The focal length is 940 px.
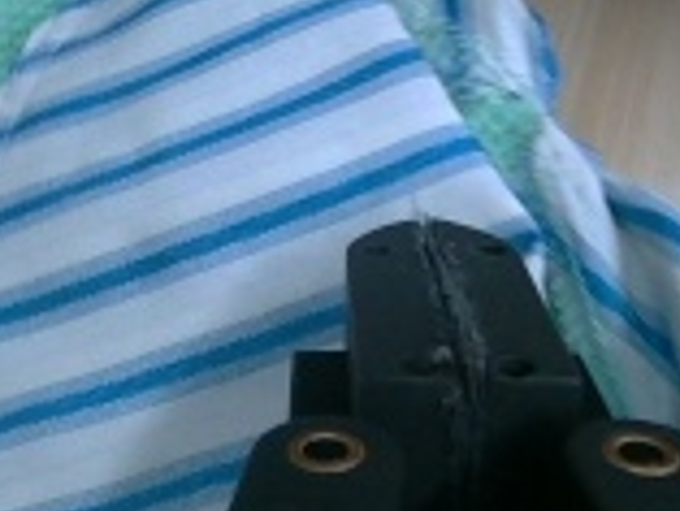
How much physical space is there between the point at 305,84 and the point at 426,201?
0.028m

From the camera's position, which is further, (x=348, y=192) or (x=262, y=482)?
(x=348, y=192)

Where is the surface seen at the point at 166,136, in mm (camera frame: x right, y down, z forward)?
(-25, -17, 137)

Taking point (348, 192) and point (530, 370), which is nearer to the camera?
point (530, 370)

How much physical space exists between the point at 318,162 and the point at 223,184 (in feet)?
0.043

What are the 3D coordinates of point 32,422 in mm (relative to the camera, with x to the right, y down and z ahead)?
(-39, 21, 120)

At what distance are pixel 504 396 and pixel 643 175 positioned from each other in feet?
0.430

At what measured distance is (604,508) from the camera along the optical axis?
2.57 inches

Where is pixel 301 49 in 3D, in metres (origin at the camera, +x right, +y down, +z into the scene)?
(-0.006, -0.030, 0.137)

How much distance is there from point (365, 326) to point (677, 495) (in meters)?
0.030

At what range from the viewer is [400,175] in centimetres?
11.5

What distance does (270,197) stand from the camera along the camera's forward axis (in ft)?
0.390

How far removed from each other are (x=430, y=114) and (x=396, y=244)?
2.3 cm

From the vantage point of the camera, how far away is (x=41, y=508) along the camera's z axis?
0.115 m

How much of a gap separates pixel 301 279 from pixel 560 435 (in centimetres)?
4.7

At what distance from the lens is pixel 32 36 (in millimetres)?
161

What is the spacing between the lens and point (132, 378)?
0.389 feet

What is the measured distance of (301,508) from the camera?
0.211 ft

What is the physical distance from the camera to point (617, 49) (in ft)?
0.687

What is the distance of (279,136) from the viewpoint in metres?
0.124
